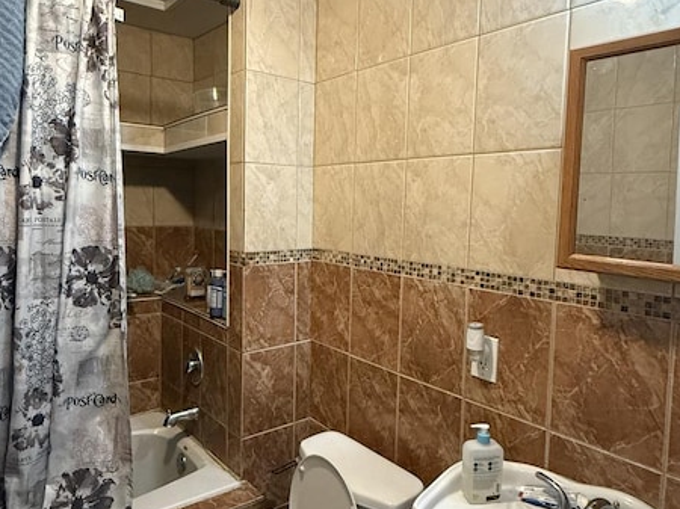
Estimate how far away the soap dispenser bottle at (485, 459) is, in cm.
107.6
